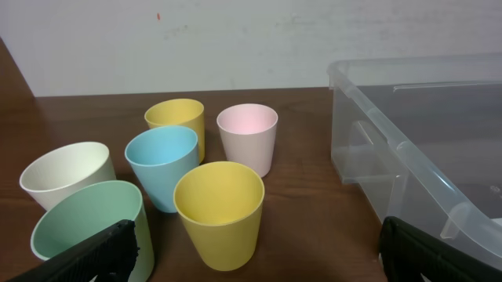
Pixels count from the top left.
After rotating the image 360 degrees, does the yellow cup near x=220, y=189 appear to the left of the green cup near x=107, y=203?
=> No.
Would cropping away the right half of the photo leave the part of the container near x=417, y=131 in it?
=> No.
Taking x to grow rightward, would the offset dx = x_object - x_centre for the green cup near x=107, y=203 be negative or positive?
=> Negative.
